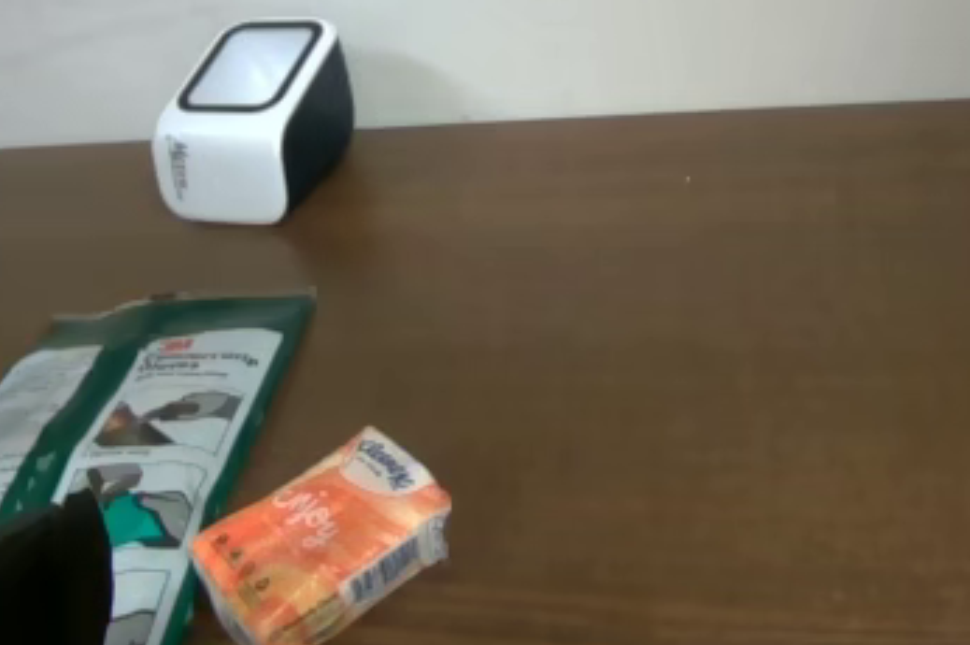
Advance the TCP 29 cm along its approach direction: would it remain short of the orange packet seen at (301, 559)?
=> No.
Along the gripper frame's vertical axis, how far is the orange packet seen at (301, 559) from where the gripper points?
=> Down 13.9 cm.
